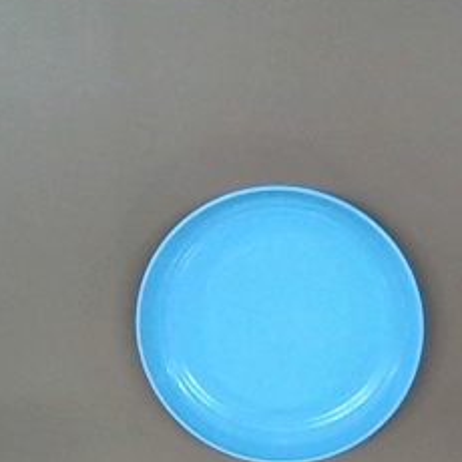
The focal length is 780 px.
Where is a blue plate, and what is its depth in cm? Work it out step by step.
Position in the image: (282, 324)
Endpoints: (135, 325), (424, 325)
Apparent size = 424 − 135 = 289 px
True size ≈ 20.2 cm
Distance from the camera = focal length × true size ÷ apparent size = 780 × 20.2 ÷ 289 = 54.5 cm
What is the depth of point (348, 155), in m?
0.534
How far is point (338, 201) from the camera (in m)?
0.523
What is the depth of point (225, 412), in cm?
56.8
